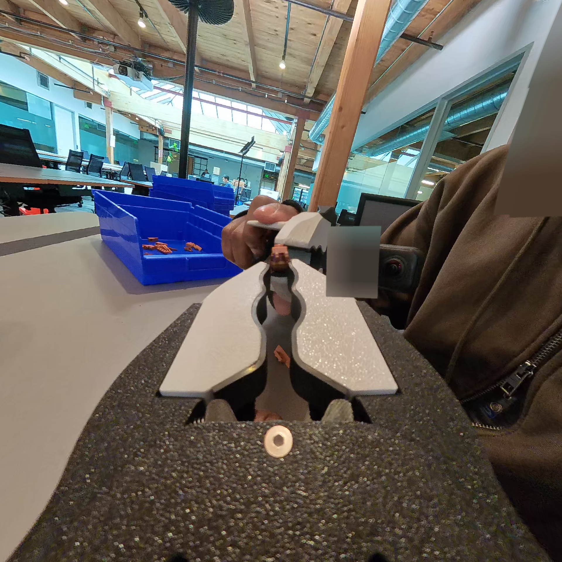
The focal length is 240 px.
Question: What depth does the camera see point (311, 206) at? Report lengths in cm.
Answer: 187.2

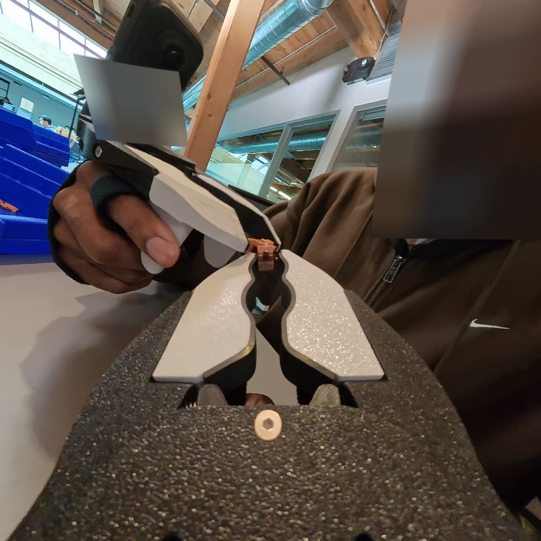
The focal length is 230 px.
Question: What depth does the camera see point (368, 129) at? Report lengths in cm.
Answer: 234.0

